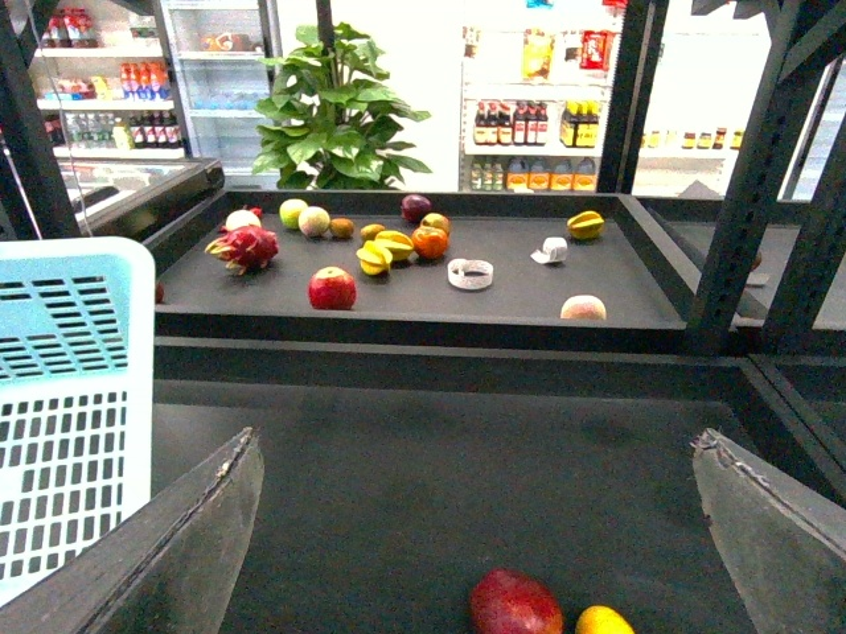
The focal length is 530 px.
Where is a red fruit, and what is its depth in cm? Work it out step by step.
Pixel: (514, 604)
Endpoints: (469, 600), (555, 600)
Apparent size = 555 - 469 = 86 px
Physical size ≈ 8.0 cm
Distance from the camera = focal length * physical size / apparent size = 530 * 8.0 / 86 = 49.3 cm
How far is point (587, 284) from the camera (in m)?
1.12
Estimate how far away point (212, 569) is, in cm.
8.1
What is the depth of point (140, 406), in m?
0.35
